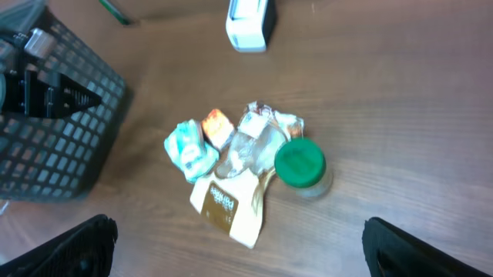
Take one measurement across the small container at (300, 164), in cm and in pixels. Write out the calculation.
True span ≈ 6.1 cm
Opposite edges: (288, 185), (321, 151)
Apparent span = √((321 − 288)² + (185 − 151)²) = 47 px
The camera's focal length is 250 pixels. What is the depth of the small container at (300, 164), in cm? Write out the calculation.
Depth = focal length × true span ÷ apparent span = 250 × 6.1 ÷ 47 = 32.4 cm
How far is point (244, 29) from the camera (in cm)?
52.8
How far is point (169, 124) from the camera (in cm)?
59.2
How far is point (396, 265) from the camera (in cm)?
7.9
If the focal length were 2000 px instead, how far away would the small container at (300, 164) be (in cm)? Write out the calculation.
Depth = focal length × true span ÷ apparent span = 2000 × 6.1 ÷ 47 = 259.6 cm
